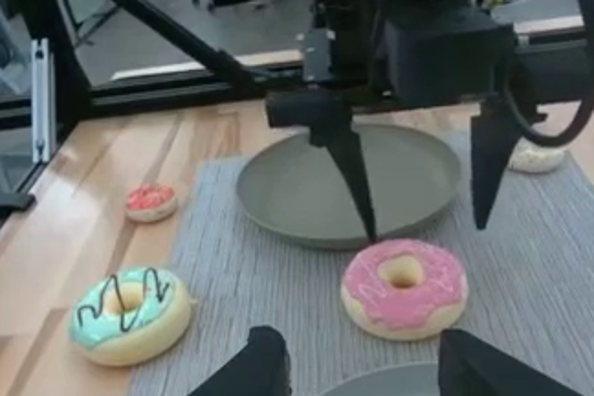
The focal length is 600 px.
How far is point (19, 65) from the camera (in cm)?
216.1
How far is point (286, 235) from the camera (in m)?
0.465
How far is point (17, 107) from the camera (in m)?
0.770
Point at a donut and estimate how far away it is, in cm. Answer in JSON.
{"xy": [406, 285], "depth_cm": 40.9}
